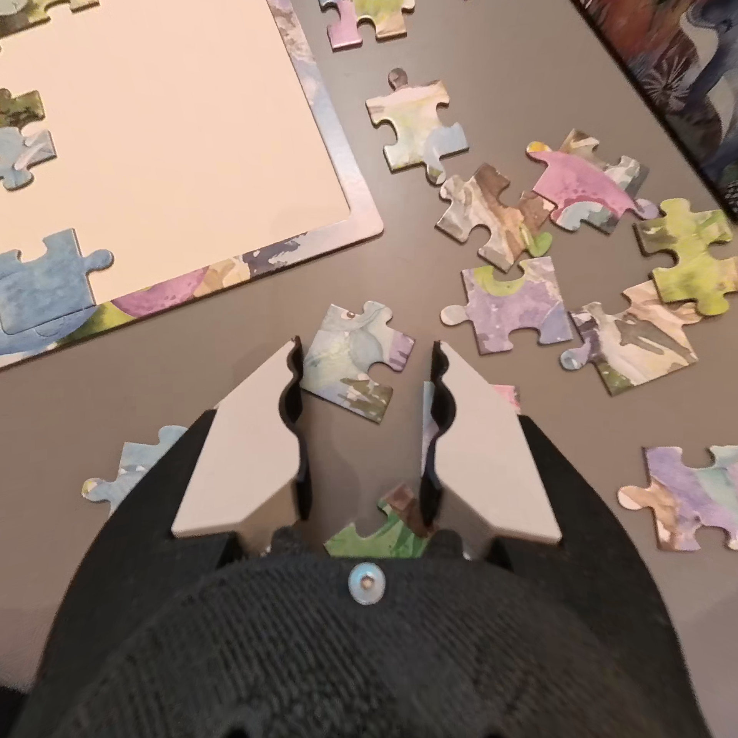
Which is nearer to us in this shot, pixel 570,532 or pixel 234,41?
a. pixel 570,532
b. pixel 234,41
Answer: a.
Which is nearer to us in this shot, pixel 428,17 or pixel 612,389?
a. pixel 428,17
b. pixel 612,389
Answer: b.
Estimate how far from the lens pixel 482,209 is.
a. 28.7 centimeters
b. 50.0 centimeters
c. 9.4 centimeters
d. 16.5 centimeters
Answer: d.
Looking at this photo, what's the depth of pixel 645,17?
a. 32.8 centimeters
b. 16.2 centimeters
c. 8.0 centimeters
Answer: b.
